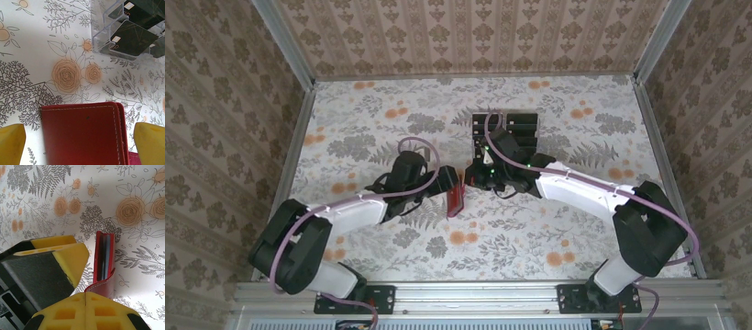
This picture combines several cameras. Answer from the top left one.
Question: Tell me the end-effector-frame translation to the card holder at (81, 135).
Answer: 0.1 inches right, 0.8 inches down, 0.5 inches forward

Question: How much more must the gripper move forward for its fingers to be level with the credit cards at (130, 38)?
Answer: About 5.1 inches

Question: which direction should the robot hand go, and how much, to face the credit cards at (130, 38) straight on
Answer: 2.8 inches right, 1.3 inches up

